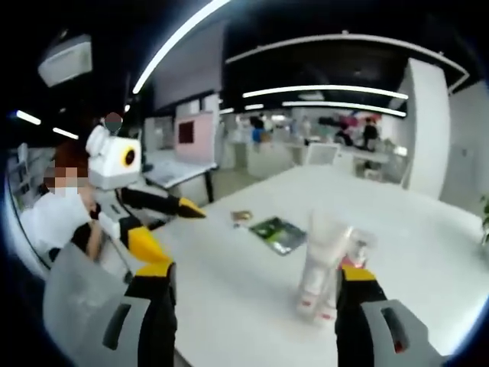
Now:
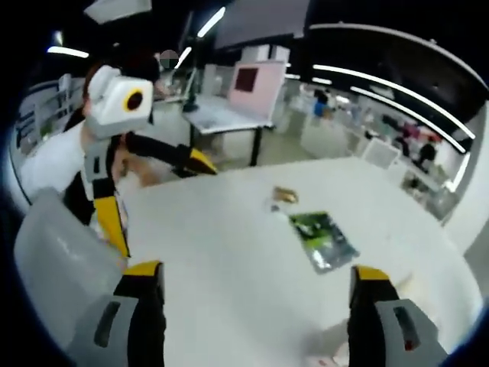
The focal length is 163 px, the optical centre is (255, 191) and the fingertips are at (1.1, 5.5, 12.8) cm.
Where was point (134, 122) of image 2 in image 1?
[131, 176]
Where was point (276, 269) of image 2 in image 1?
[249, 262]
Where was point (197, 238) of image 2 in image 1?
[185, 261]
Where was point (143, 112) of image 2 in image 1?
[136, 167]
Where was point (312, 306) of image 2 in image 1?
[282, 277]
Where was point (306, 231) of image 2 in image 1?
[264, 233]
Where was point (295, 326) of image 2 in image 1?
[272, 291]
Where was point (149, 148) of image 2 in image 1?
[142, 200]
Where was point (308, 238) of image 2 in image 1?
[267, 236]
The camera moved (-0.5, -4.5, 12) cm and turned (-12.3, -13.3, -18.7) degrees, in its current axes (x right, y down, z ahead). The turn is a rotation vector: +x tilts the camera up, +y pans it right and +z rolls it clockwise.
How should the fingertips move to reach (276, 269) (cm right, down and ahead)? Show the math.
Same point in image 1: (249, 262)
Lens distortion: small
Corrected for the turn = (249, 262) rotated by (12.3, 13.3, 18.7) degrees = (270, 225)
Parallax in y = 225 − 269 = -44 px
Pixels from centre = 225 − 191 = 34 px
Depth = (focal length × move down − pixels from centre × move ahead) / parallax = (163 × (-4.5) − 34 × 12) / (-44) = (-733.5 − 408) / (-44) = -1141.5 / (-44) = 25.9 cm
Right of the camera ≈ 3.7 cm
Down from the camera ≈ 13.5 cm
From the fingertips = (right, down, depth) − fingertips = (3.7, 13.5, 25.9) − (1.1, 5.5, 12.8) = (2.6, 8.0, 13.1) cm
Would the fingertips close on that exact spot? no
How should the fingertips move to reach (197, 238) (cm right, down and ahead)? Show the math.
Same point in image 1: (185, 261)
Lens distortion: too large to triangulate
Depth by eye ≈ 28.0 cm
Right of the camera ≈ -10.7 cm
Down from the camera ≈ 8.6 cm
From the fingertips = (right, down, depth) − fingertips = (-10.7, 8.6, 28.0) − (1.1, 5.5, 12.8) = (-11.8, 3.1, 15.2) cm
Would the fingertips close on that exact spot? no
